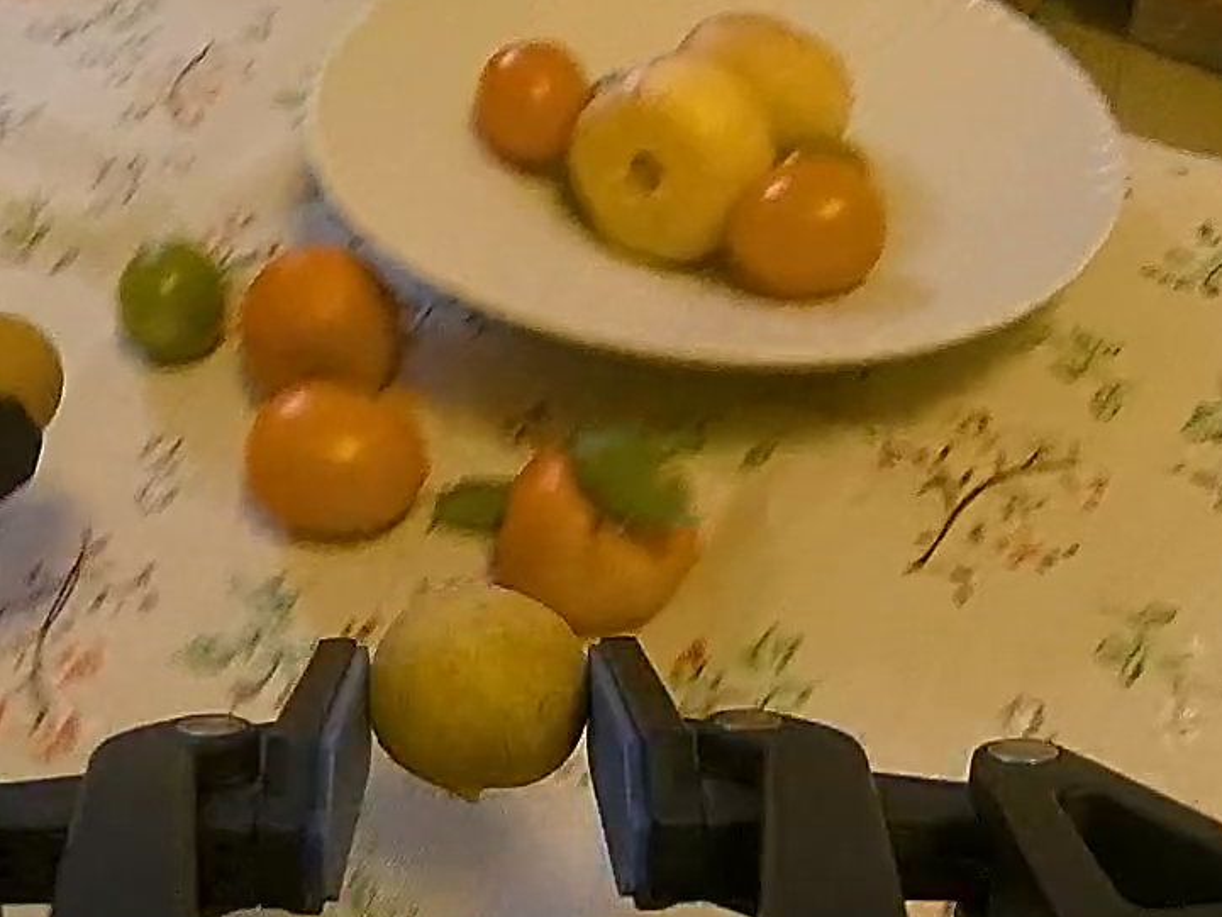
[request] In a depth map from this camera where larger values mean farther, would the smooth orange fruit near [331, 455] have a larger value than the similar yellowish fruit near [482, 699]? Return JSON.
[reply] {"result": "yes"}
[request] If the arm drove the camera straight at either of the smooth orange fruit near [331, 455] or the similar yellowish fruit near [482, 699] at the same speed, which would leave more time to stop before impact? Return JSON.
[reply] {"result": "the smooth orange fruit"}
